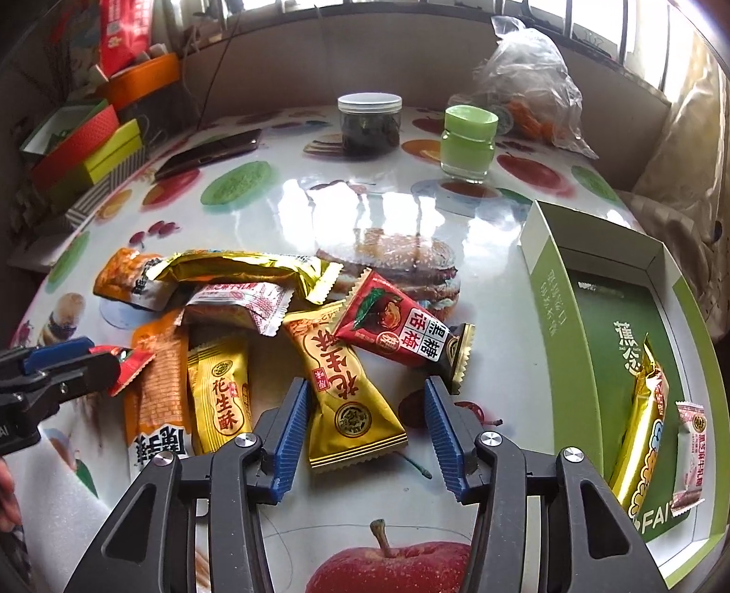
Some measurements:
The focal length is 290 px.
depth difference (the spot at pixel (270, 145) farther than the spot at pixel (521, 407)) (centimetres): 21
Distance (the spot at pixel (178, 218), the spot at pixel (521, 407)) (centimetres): 31
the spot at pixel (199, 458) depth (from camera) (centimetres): 7
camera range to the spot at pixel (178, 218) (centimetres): 23
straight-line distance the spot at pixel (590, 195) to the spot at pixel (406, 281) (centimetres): 28
